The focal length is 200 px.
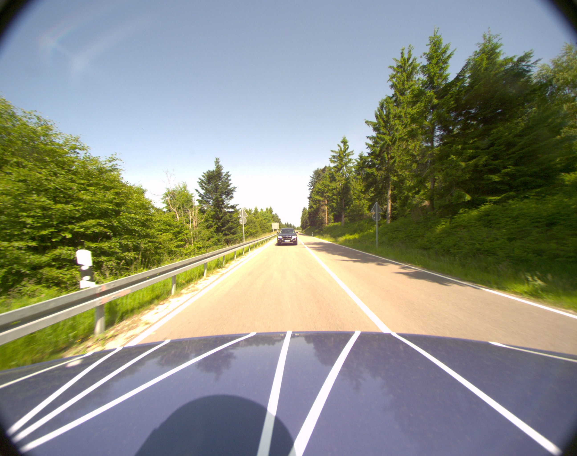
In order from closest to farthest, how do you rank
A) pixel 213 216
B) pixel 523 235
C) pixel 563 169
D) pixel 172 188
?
pixel 523 235 → pixel 563 169 → pixel 172 188 → pixel 213 216

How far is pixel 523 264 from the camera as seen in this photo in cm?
699

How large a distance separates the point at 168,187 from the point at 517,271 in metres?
24.7

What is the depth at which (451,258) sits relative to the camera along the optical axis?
32.4 feet

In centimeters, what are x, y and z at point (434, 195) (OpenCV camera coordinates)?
(1044, -248, 1456)

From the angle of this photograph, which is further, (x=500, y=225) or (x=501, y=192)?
(x=501, y=192)

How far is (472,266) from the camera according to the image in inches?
334

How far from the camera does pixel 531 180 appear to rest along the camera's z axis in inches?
419

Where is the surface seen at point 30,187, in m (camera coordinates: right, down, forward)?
(-7.29, -1.19, 5.70)

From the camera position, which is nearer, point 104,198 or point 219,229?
point 104,198

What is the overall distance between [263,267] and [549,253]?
1010 cm

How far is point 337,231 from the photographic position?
36729 millimetres

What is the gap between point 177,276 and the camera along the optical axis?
17.0 ft

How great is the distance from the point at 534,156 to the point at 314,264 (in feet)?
44.3

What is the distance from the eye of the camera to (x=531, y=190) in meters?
11.4

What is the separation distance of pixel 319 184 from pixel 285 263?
46.4m

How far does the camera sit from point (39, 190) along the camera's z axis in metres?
6.03

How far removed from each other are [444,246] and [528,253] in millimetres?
3571

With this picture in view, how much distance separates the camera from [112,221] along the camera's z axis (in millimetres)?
8103

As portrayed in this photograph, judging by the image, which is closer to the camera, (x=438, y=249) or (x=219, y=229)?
(x=438, y=249)

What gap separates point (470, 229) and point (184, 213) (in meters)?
25.3

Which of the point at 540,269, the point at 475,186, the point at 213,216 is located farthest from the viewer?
the point at 213,216

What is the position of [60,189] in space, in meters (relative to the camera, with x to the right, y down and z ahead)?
(-6.78, -1.21, 6.00)
